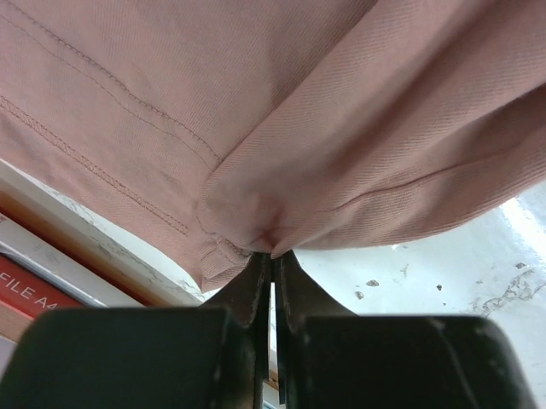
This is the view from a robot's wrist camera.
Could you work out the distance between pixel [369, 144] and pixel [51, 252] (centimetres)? about 17.0 cm
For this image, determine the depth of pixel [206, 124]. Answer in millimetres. about 111 mm
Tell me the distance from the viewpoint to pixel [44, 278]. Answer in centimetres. about 17.2 cm
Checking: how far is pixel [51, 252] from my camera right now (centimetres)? about 17.4 cm
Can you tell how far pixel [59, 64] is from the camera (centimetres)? about 11.2 cm
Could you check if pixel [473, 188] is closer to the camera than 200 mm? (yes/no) yes
